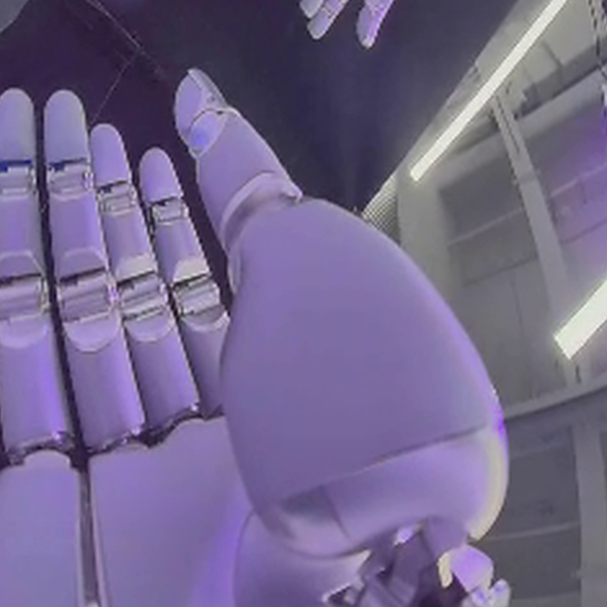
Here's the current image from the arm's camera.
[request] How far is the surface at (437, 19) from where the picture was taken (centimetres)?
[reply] 105 cm
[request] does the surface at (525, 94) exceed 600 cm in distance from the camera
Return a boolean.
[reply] false
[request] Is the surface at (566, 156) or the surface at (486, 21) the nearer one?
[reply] the surface at (486, 21)
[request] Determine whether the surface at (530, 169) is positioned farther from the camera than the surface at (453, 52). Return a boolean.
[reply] true
